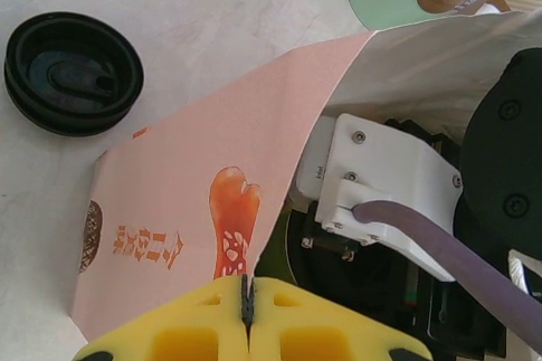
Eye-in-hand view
Prompt: how wide the black lid @ column 74, row 76 is? Reply in plain English.
Response: Best guess: 3.5 inches.

Prompt: From the camera, how far is the black lid @ column 74, row 76? Reply in plain English.
Response: It's about 12.2 inches away.

